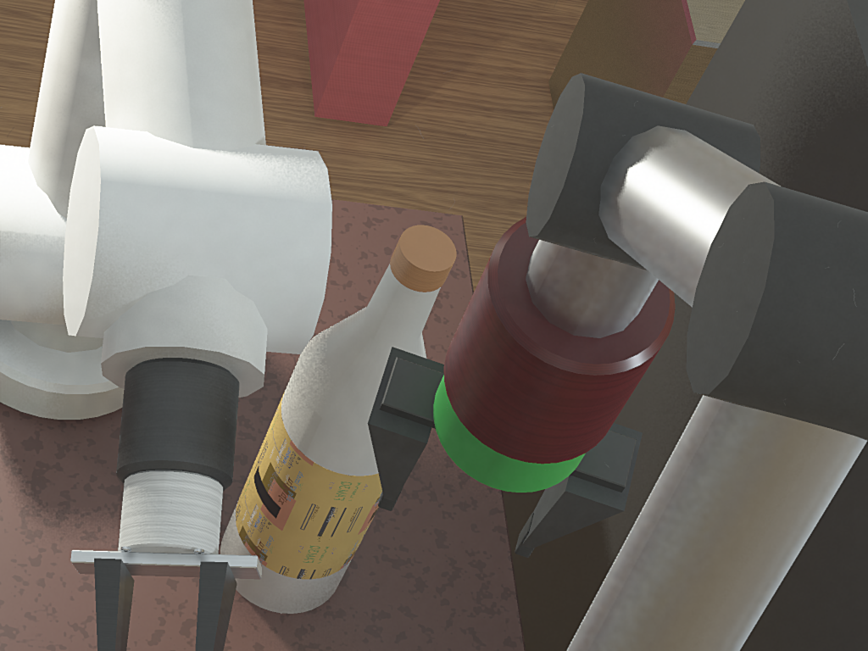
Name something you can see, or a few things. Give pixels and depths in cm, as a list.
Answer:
- bottle (328,438): 114.6 cm

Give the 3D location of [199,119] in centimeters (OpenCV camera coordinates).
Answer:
(-11.4, -10.1, 104.5)

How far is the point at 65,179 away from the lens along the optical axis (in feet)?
3.99

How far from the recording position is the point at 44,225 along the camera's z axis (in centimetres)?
122.5

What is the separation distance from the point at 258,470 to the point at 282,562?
0.06 m

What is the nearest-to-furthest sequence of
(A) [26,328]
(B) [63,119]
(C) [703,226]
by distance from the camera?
(C) [703,226] → (B) [63,119] → (A) [26,328]

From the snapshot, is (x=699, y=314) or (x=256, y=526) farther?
(x=256, y=526)

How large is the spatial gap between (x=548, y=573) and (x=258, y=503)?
1.500 ft

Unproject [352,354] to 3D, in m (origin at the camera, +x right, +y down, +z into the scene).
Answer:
(-0.043, 0.015, 1.123)

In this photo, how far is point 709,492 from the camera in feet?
1.91

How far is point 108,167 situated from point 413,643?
16.29 inches

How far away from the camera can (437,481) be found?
4.503ft

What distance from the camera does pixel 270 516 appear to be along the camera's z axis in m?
1.22

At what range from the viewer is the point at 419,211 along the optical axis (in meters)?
1.51

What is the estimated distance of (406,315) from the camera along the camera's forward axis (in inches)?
43.13

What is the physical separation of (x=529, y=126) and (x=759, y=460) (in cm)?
209.4

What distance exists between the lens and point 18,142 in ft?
7.80

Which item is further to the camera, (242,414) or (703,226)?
(242,414)
